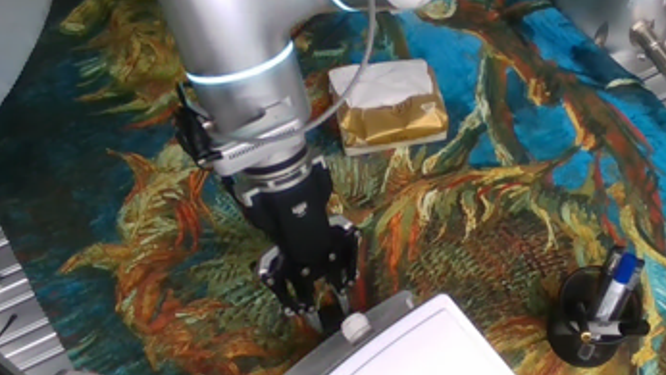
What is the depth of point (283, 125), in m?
0.805
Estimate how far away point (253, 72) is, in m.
0.772
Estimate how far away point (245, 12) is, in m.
0.750
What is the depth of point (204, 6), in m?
0.738
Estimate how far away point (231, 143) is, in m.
0.809
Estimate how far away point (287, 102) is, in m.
0.801
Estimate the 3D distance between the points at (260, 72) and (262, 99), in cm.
2.4
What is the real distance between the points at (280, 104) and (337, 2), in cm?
10.8
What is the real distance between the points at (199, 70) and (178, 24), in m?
0.044
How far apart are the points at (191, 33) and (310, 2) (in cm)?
12.4
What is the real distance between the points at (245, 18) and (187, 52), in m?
0.063
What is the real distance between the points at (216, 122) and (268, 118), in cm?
4.9
